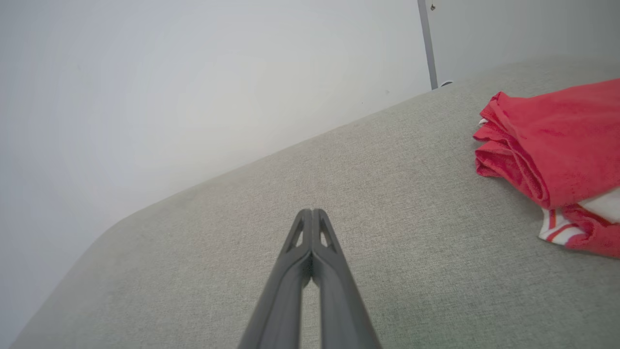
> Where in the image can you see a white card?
No white card in this image.
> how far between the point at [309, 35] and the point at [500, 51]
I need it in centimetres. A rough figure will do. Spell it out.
Forty-five centimetres.
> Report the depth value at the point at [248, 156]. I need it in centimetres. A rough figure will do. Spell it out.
Seventy centimetres.
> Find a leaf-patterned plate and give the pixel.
Leaf-patterned plate not visible.
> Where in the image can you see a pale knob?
Pale knob not visible.
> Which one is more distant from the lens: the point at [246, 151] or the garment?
The point at [246, 151].
